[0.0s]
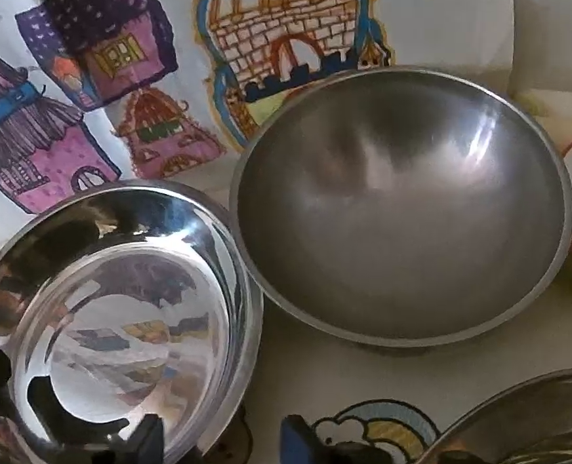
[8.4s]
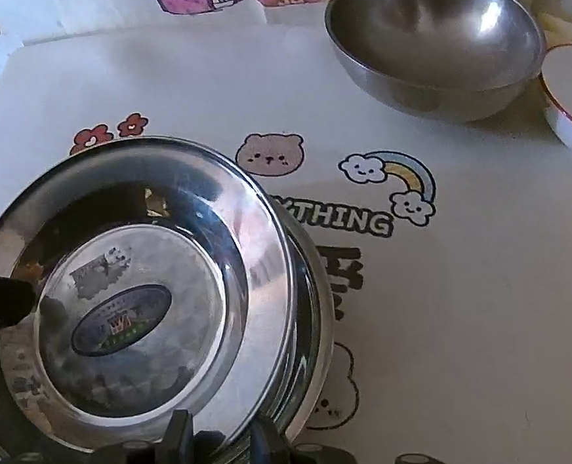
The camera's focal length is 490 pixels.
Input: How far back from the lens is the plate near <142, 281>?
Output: 0.187 metres
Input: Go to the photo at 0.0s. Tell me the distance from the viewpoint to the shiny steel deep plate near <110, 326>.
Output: 0.198 metres
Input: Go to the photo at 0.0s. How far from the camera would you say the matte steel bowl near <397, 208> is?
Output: 0.194 metres
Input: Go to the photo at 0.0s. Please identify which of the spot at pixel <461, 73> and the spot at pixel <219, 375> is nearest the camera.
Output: the spot at pixel <219, 375>
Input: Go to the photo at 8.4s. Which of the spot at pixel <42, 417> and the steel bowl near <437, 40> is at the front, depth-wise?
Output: the spot at pixel <42, 417>
